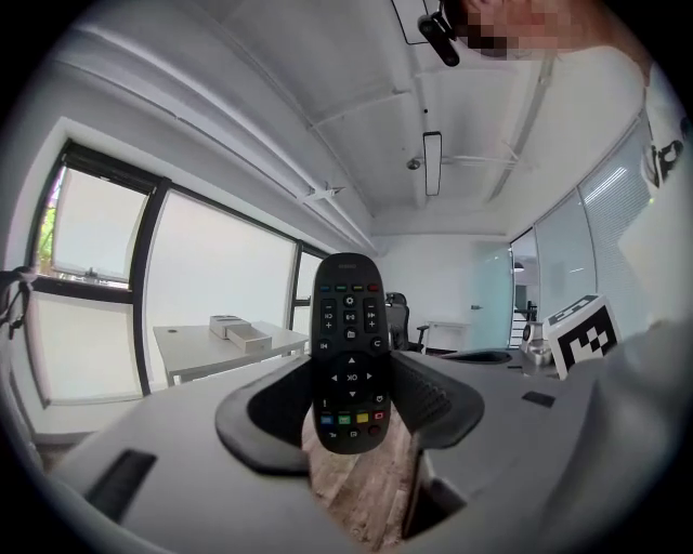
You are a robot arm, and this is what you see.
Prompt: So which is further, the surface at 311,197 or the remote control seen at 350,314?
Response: The surface at 311,197.

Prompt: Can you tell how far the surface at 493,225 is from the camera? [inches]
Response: 105.1in.

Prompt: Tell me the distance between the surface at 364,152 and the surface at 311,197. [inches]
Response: 60.9in.

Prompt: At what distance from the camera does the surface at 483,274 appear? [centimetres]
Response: 264.5cm.

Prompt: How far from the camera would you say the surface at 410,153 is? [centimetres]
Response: 206.3cm.

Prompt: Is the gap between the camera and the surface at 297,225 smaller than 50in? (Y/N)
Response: N.

